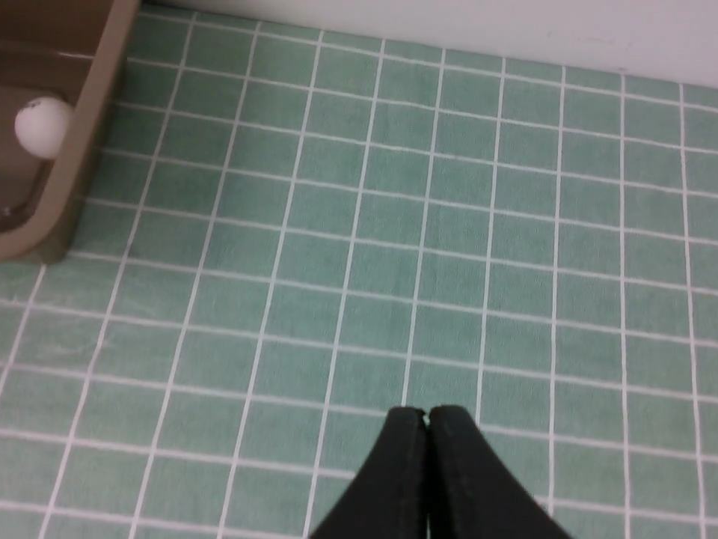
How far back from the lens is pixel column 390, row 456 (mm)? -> Approx. 95 millimetres
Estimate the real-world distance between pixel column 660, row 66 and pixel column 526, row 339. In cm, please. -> Approx. 25.5 centimetres
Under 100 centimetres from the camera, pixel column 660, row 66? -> Yep
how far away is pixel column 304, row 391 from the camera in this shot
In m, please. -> Approx. 0.432 metres
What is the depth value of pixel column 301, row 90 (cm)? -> Approx. 51.8 centimetres
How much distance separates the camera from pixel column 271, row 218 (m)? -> Approx. 0.477 metres
